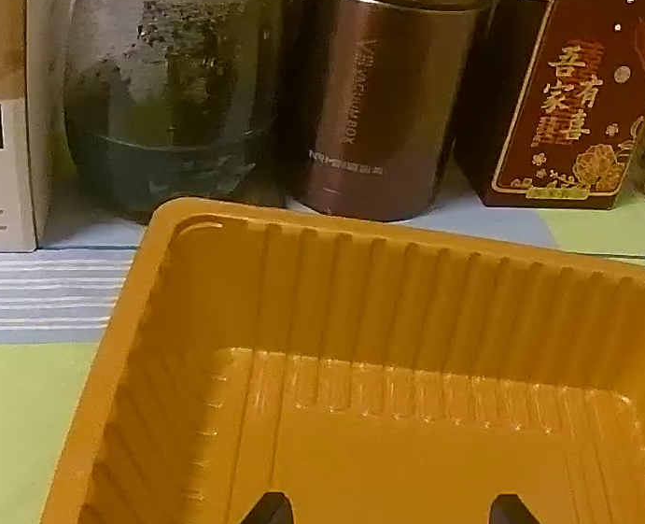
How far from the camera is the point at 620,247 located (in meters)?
0.448

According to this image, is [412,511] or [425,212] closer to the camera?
[412,511]

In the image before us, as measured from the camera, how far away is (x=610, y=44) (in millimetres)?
391

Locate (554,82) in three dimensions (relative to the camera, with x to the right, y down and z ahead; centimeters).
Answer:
(14.0, -11.3, 40.4)

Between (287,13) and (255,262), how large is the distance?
0.490ft

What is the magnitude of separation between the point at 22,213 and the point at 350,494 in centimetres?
22.2

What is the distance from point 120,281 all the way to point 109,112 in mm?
89

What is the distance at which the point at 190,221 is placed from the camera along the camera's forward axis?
0.306 m

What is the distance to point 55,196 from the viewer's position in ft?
1.319

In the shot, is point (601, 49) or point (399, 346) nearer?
point (399, 346)

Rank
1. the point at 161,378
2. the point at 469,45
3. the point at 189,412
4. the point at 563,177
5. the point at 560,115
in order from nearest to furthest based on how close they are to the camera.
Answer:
the point at 161,378
the point at 189,412
the point at 469,45
the point at 560,115
the point at 563,177

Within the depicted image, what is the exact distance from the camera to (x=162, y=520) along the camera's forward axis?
0.244 metres

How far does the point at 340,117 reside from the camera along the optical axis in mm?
395

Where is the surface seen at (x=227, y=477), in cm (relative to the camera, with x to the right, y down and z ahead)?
(-4.0, 8.7, 27.6)

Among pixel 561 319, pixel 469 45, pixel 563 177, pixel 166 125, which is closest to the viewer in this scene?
pixel 561 319

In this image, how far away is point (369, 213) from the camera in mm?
426

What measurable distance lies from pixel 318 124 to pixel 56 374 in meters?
0.202

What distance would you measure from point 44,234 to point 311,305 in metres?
0.166

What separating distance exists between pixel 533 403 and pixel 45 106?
0.968 feet

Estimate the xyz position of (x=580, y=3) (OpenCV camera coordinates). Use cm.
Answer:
(14.5, -15.4, 36.9)

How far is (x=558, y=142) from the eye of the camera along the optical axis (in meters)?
0.433

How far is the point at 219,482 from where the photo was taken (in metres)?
0.275

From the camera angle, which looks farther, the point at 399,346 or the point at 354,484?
the point at 399,346
